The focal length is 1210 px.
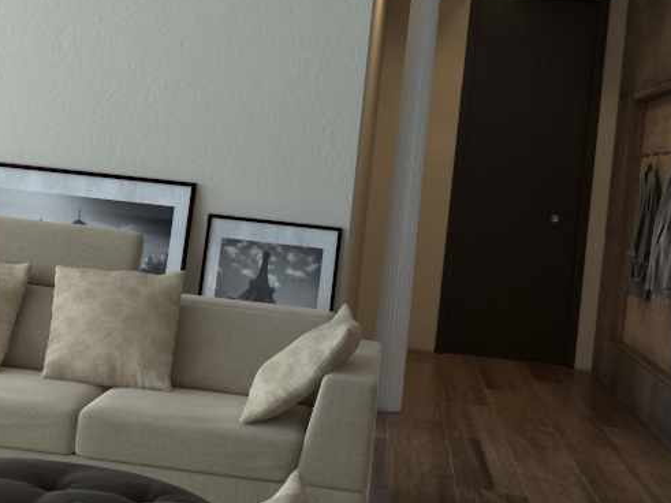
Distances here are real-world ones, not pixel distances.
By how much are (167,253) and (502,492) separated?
6.96ft

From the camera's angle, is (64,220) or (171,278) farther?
(64,220)

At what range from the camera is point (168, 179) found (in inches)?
248

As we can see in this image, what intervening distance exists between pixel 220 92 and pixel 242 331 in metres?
1.94

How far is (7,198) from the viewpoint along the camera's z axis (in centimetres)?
630

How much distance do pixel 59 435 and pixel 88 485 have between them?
894 mm

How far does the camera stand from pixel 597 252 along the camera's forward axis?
9107 millimetres

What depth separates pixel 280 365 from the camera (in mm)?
4251

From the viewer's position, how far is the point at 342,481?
4.11m

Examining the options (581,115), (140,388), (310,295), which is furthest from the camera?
(581,115)

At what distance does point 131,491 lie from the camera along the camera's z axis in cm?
330

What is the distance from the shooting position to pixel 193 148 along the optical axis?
629cm

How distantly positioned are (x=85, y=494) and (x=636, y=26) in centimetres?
648

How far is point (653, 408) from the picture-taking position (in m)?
7.00

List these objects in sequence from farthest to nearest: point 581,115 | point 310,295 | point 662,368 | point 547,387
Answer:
point 581,115
point 547,387
point 662,368
point 310,295

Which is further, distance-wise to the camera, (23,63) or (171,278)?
(23,63)

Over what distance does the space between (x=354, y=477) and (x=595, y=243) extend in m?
5.40

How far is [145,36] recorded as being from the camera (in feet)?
20.5

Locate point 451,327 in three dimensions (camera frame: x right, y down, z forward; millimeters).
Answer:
(876, 567, 9286)

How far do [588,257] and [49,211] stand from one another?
14.4 feet

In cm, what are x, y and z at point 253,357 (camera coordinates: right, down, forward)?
(-31, 40, 466)

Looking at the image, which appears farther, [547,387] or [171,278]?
[547,387]

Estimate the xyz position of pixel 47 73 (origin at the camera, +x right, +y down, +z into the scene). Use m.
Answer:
(-1.52, -0.94, 6.31)
